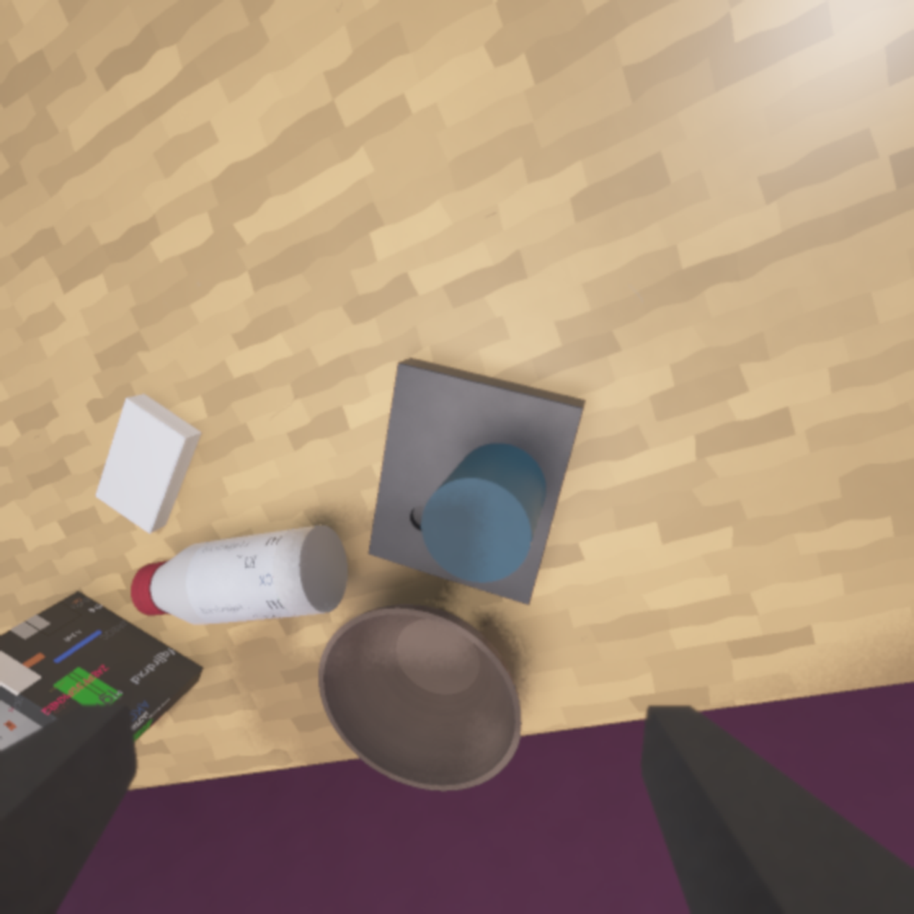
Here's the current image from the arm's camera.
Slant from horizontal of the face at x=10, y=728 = 90 degrees
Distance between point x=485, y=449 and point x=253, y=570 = 131 mm
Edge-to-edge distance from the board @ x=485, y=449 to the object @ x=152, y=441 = 111 mm
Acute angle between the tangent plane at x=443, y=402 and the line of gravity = 90 degrees
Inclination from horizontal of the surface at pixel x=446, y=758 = 59 degrees
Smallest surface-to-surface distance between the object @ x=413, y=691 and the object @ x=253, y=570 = 11 mm
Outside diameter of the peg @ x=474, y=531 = 42 mm
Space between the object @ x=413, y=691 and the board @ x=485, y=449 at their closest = 15 mm
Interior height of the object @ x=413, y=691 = 36 mm
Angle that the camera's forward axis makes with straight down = 23 degrees
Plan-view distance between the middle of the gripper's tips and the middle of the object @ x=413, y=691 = 129 mm
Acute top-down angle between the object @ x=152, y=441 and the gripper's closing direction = 61 degrees
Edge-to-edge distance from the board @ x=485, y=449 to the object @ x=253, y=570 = 24 mm
